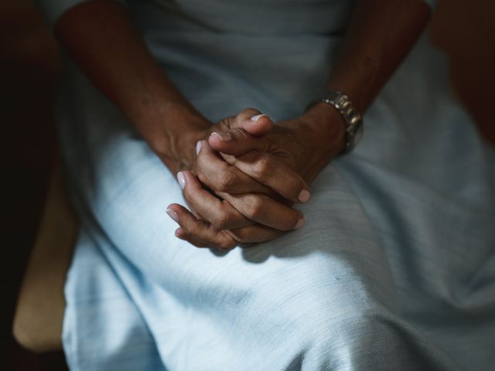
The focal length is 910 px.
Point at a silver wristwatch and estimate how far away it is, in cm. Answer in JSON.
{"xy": [346, 115], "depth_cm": 75.8}
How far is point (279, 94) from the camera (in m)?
0.812
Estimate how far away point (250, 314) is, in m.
0.667
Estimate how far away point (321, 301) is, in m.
0.641
